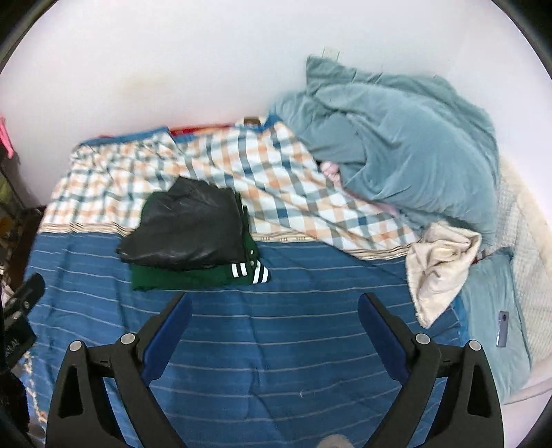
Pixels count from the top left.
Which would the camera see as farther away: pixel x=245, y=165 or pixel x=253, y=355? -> Pixel x=245, y=165
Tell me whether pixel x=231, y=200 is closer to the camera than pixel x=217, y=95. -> Yes
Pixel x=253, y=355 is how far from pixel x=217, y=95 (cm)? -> 98.5 cm
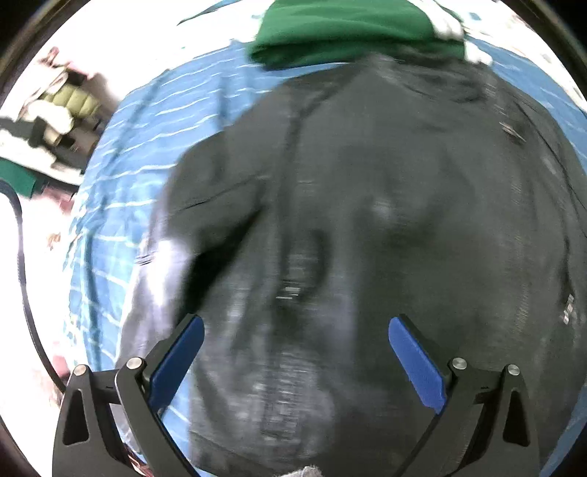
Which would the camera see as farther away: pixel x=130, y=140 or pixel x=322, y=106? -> Pixel x=130, y=140
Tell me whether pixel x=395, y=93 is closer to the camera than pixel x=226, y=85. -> Yes
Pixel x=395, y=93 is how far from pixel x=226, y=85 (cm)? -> 30.4 cm
